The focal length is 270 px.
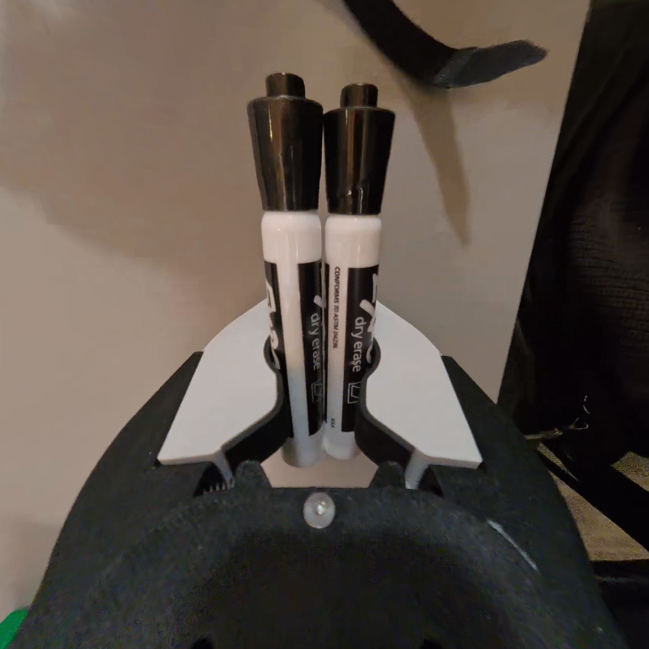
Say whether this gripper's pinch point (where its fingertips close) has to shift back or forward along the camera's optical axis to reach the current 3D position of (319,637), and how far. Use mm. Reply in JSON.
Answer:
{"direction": "back", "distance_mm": 108}

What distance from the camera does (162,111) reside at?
0.498 ft

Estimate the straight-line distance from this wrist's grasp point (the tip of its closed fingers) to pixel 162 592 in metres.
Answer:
0.12

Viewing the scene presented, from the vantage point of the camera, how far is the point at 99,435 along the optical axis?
0.613ft

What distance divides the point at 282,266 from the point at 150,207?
0.448ft

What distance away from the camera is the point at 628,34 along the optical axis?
0.691ft

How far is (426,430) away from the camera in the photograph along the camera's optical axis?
0.07m

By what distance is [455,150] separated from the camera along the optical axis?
16.5cm

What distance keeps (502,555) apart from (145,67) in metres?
0.24

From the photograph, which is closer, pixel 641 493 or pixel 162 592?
pixel 162 592

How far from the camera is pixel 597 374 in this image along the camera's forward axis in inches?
9.33

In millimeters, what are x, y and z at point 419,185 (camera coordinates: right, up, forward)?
(58, 86, 168)

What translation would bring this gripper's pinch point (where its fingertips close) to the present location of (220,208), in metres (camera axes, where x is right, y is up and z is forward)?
(-0.061, 0.061, 0.019)

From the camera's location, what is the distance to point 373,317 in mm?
88

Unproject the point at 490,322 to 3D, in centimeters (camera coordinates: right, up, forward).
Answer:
(11.5, 0.1, 18.8)

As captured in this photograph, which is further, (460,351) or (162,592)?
(460,351)

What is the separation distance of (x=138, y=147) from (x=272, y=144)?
0.14m

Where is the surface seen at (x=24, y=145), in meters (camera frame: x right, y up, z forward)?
(-0.166, 0.099, 0.151)

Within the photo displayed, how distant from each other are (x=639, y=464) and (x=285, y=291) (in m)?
1.39

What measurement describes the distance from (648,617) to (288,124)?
1.298ft

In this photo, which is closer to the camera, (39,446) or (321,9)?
(321,9)

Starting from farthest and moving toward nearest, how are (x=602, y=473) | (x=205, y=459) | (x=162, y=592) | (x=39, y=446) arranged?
1. (x=602, y=473)
2. (x=39, y=446)
3. (x=205, y=459)
4. (x=162, y=592)

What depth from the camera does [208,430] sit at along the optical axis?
0.224 feet

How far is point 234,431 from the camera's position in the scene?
0.222 ft

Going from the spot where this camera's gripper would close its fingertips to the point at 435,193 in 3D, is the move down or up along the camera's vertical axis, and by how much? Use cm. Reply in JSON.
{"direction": "up", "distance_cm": 7.3}

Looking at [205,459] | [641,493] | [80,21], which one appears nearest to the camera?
[205,459]

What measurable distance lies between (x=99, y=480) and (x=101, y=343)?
15.2 centimetres
